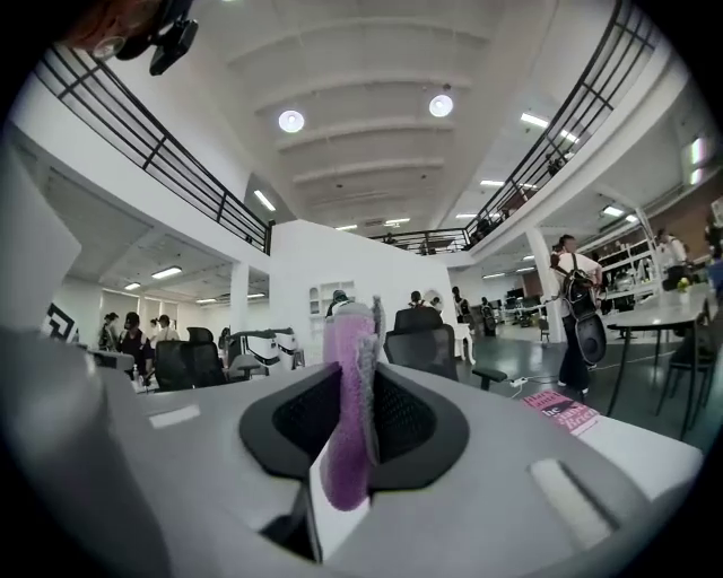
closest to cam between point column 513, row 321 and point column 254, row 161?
Point column 254, row 161.

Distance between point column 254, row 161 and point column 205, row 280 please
About 360cm.

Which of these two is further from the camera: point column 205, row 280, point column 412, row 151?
Point column 412, row 151.

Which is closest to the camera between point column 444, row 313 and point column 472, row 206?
Point column 444, row 313.

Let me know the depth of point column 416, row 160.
About 535cm.

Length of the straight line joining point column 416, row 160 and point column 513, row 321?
About 748cm.

